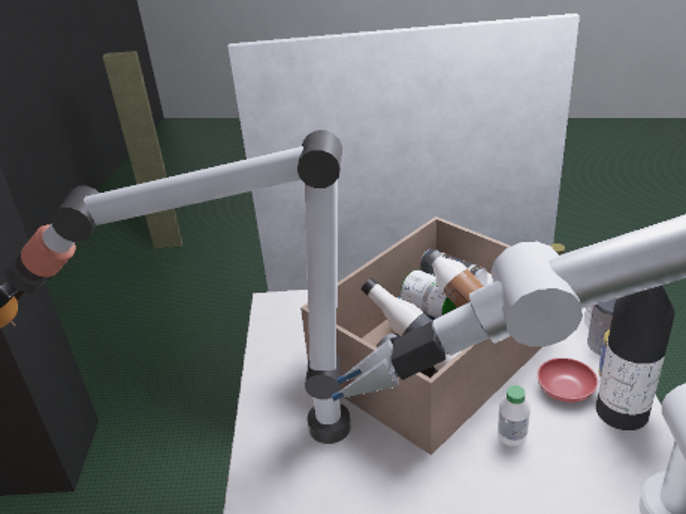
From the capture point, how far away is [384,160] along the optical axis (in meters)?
1.744

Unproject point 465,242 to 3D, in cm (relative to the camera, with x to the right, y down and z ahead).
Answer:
(25.6, -3.0, 146.9)

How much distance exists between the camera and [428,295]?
4.393 ft

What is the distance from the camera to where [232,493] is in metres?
1.158

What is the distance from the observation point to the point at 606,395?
47.32 inches

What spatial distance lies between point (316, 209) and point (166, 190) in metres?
0.209

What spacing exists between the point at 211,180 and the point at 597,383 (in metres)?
0.781

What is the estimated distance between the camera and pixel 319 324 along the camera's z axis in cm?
109.4

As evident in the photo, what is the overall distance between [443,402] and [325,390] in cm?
19.5

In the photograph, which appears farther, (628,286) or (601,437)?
(601,437)

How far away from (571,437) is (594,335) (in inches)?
9.13

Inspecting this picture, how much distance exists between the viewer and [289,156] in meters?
0.940

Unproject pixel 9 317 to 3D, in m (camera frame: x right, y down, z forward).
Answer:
(-0.543, 0.098, 1.128)

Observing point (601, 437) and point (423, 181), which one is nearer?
point (601, 437)

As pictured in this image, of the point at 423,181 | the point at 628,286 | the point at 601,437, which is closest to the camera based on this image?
the point at 628,286

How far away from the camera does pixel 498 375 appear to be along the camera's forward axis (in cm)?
128.6

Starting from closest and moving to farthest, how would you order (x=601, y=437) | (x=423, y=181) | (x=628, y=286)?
1. (x=628, y=286)
2. (x=601, y=437)
3. (x=423, y=181)

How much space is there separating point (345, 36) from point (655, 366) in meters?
0.938

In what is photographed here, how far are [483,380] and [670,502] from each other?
1.120 feet

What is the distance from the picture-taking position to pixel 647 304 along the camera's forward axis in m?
1.078

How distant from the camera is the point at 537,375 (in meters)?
1.333

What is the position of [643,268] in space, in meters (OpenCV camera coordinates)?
(0.334, 0.012, 0.788)
